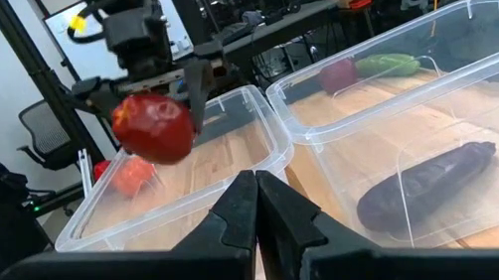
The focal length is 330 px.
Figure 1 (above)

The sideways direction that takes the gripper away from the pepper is right.
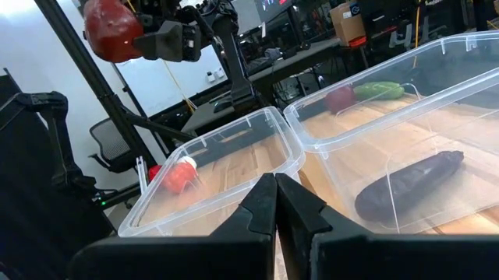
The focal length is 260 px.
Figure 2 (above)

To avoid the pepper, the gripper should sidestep right.
